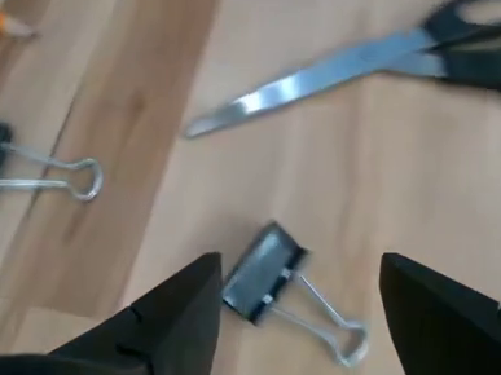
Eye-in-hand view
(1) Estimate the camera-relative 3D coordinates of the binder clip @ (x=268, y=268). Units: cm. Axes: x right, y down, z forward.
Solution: (0.1, 2.5, 15.1)
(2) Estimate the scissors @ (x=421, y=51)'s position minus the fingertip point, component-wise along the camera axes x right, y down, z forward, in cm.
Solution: (6.2, -8.7, 8.6)
